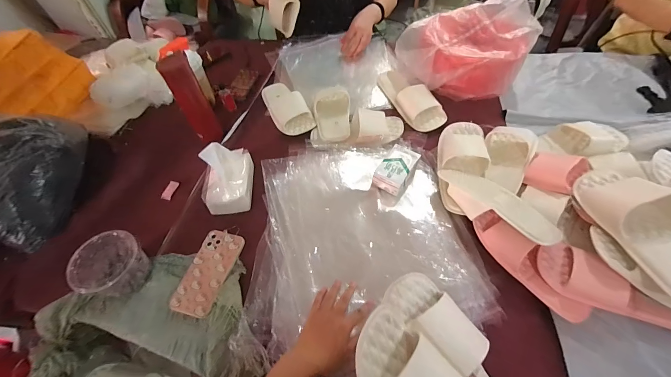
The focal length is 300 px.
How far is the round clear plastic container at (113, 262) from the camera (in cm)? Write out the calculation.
Edges: (67, 264), (151, 264)
Physical span across the line of sight ≈ 15.8 cm
Span in the image = 151 − 67 = 84 px
Depth = focal length × physical span ÷ span in the image = 300 × 15.8 ÷ 84 = 56.4 cm
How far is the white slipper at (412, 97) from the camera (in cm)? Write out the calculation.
Edges: (390, 70), (435, 129)
Physical span across the line of sight ≈ 20.3 cm
Span in the image = √((435 − 390)² + (129 − 70)²) = 74 px
Depth = focal length × physical span ÷ span in the image = 300 × 20.3 ÷ 74 = 82.3 cm
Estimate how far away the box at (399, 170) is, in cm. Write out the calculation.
Edges: (406, 147), (384, 190)
Physical span across the line of sight ≈ 10.8 cm
Span in the image = √((406 − 384)² + (190 − 147)²) = 48 px
Depth = focal length × physical span ÷ span in the image = 300 × 10.8 ÷ 48 = 67.5 cm
